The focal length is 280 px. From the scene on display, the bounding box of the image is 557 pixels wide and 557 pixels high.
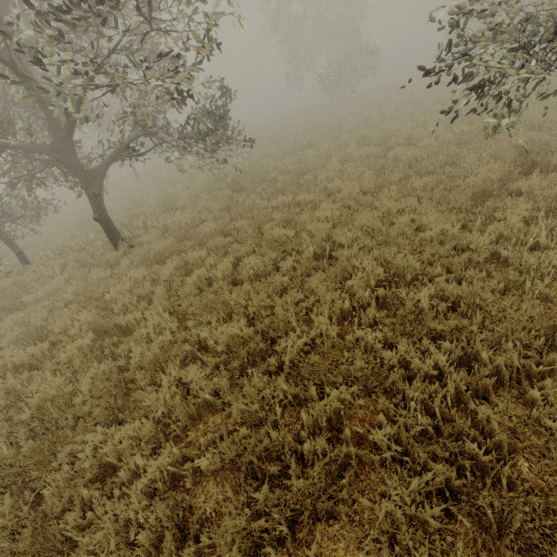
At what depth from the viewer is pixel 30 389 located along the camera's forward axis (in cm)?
457

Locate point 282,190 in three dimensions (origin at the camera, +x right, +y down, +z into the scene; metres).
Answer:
(0.14, -3.07, 9.69)

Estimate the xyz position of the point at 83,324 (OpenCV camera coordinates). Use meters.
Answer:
(-4.17, 0.98, 5.98)

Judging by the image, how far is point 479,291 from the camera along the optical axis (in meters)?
3.37

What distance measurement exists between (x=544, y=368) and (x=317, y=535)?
109 inches

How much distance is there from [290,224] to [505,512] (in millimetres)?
6257

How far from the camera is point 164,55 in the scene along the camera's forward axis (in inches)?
189

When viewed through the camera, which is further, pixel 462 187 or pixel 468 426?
pixel 462 187

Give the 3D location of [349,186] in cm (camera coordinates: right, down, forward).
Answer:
(195, -253, 766)

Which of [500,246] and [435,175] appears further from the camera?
[435,175]

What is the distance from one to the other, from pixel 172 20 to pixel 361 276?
5.62 meters

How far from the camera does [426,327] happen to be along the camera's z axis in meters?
3.49

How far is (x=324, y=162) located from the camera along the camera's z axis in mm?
11195

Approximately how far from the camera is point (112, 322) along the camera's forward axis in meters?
5.51

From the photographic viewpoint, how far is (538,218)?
4.86m

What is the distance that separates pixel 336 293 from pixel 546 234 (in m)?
3.30

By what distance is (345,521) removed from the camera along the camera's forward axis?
2486 millimetres

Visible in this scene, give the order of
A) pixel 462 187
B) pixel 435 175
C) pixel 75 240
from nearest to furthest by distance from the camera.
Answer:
pixel 462 187, pixel 435 175, pixel 75 240

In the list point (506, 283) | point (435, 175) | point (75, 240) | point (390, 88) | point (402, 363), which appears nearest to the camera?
point (402, 363)

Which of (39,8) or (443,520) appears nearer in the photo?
(443,520)

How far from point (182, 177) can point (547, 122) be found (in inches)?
679

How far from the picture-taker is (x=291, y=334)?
3.91m

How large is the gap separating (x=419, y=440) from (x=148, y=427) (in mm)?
2921
